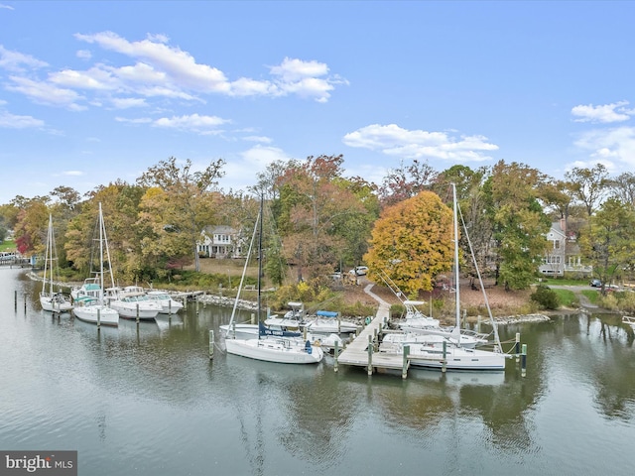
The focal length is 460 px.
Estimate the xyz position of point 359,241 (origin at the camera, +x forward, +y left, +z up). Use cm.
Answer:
(5366, -492, -40)

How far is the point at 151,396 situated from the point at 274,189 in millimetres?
48900

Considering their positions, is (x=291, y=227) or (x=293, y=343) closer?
(x=293, y=343)

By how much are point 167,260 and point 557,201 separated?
61.5 metres

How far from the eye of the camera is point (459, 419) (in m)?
22.6

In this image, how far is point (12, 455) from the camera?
1889 centimetres

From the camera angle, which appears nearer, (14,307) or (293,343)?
(293,343)

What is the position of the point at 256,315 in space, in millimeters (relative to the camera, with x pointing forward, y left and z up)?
(45844, 6079, -7760)

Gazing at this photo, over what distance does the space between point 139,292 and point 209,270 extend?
15868 millimetres

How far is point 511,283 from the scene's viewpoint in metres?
49.5

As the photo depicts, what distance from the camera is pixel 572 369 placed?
29.8 meters

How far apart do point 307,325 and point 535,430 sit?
18725 mm

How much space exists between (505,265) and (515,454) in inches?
1320

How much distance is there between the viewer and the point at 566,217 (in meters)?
79.5

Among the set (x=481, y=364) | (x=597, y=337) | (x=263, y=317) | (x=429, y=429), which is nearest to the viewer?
(x=429, y=429)

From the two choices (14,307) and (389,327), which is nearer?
(389,327)

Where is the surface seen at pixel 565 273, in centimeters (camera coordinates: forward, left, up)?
(6378, -3431, -488)

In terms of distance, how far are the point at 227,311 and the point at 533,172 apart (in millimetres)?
37819

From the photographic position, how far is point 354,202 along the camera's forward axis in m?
52.8

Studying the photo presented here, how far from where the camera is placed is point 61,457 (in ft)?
61.5

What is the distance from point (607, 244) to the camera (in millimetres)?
49000

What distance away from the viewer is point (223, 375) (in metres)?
28.5

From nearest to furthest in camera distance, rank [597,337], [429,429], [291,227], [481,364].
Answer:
1. [429,429]
2. [481,364]
3. [597,337]
4. [291,227]
